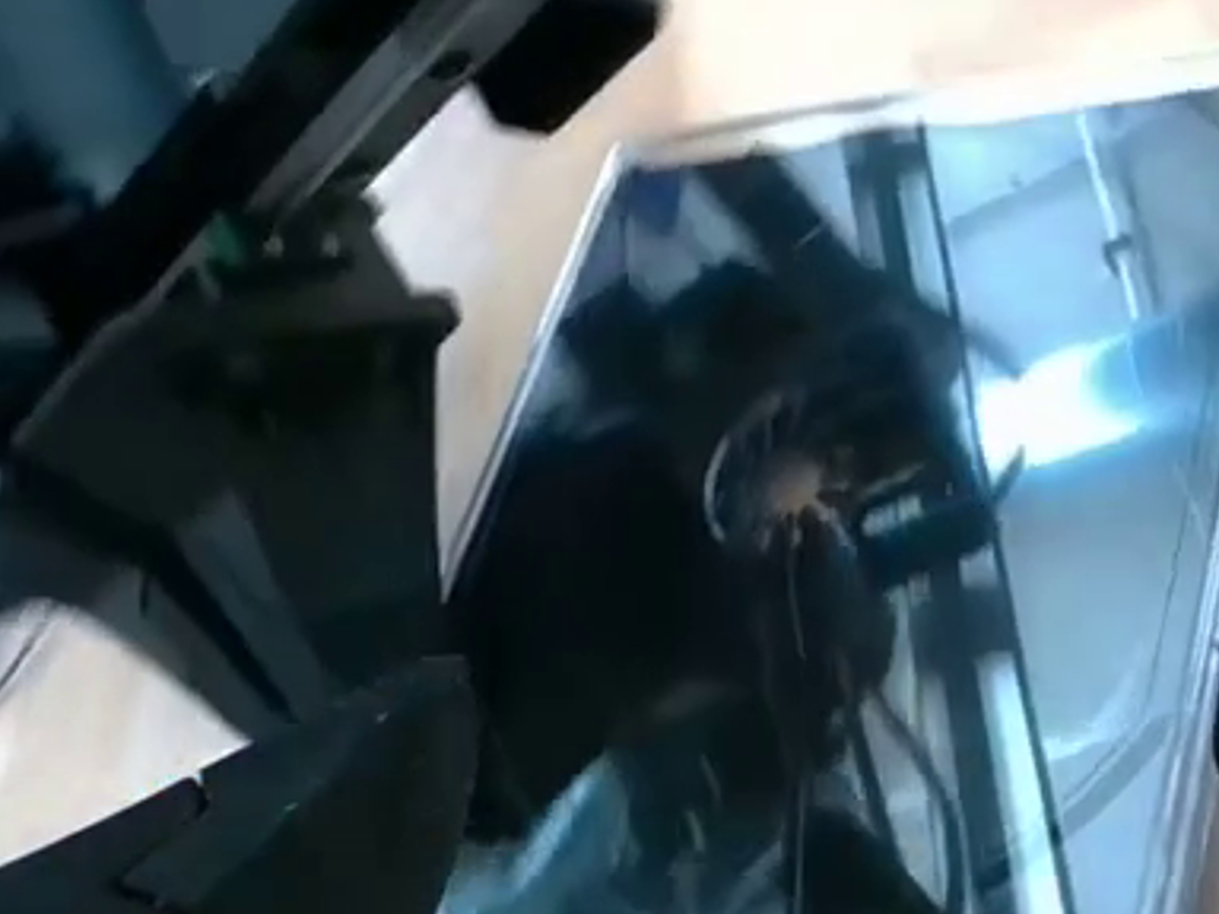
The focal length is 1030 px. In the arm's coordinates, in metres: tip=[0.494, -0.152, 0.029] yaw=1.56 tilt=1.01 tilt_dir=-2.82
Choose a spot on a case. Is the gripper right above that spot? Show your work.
Case: pixel (852, 550)
Where the gripper would land: (927, 754)
Error right in the picture ≈ -0.005 m
Error up in the picture ≈ 0.029 m
Picture right, in the arm's axes = (cos(yaw), sin(yaw)) = (cos(1.56), sin(1.56)) = (0.011, 1.000)
Picture up, in the arm's axes = (-sin(yaw), cos(yaw)) = (-1.000, 0.011)
Move = error right × picture right + error up × picture up = -0.005 × (0.011, 1.000) + 0.029 × (-1.000, 0.011) = (-0.029, -0.005) m
Goal = tip + move = (0.494, -0.152) + (-0.029, -0.005) = (0.465, -0.157) m
Distance to move = √((-0.029)² + (-0.005)²) = 0.029 m
Lined up (within 0.02 m)? 0.029 ≥ 0.02, so no
